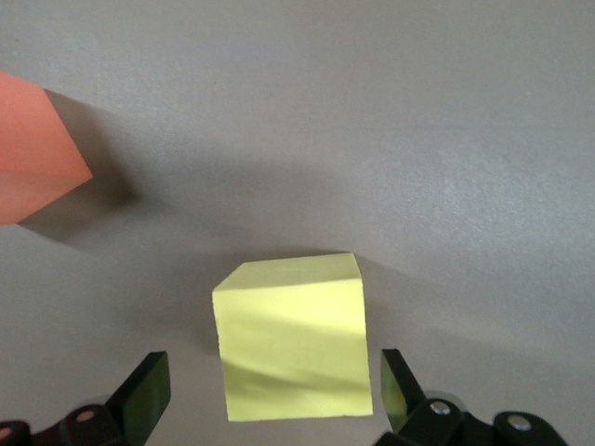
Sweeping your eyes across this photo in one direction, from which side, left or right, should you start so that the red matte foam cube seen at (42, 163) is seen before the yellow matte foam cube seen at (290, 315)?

left

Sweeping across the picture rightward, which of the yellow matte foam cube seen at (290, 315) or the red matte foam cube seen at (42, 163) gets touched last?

the yellow matte foam cube

